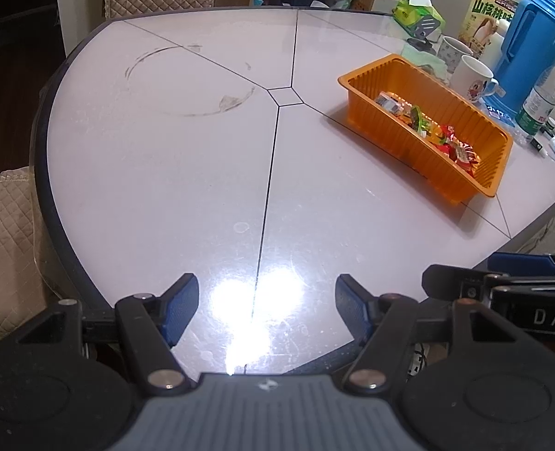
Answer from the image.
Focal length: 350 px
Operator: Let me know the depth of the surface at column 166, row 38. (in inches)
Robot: Approximately 22.3in.
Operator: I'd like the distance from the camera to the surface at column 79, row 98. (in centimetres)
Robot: It's about 43.8cm away.
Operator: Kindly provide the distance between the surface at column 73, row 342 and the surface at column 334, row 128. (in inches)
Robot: Roughly 18.9in in a straight line.
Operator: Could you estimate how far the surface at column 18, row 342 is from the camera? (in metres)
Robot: 0.062m, roughly.
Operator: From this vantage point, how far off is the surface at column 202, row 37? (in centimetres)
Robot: 59.0cm from the camera.
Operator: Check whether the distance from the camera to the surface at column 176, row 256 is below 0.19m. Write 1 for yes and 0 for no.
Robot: 0
